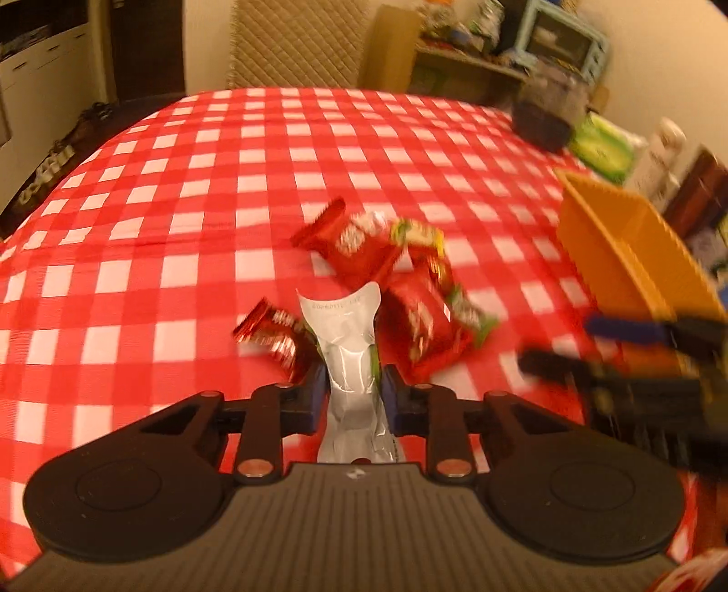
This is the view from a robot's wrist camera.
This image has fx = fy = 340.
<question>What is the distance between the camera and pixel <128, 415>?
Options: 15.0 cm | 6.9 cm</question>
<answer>15.0 cm</answer>
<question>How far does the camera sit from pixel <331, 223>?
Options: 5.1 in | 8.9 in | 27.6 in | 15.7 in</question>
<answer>8.9 in</answer>
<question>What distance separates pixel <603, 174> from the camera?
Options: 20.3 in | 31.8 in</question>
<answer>20.3 in</answer>
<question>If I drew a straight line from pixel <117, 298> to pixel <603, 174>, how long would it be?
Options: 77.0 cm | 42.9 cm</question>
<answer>77.0 cm</answer>
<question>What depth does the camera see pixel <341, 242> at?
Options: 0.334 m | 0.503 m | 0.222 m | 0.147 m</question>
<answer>0.222 m</answer>
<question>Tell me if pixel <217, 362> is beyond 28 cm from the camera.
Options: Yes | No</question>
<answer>No</answer>
